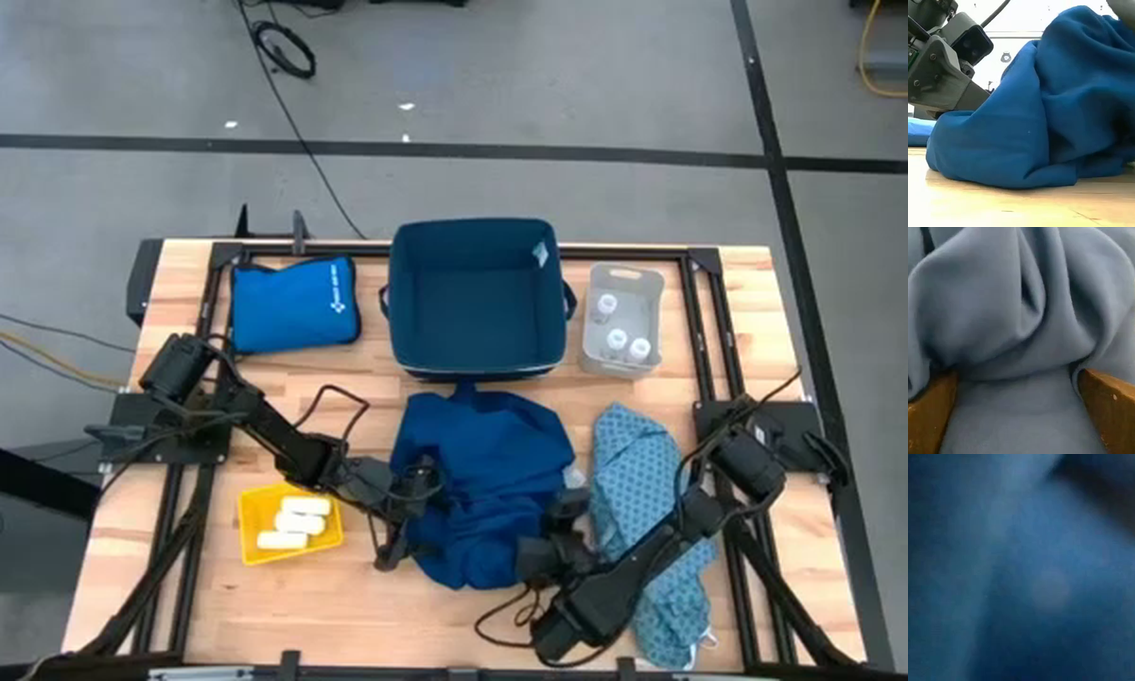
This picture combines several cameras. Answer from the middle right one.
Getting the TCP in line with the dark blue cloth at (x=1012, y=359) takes 0.5 centimetres to the left and 1.6 centimetres up.
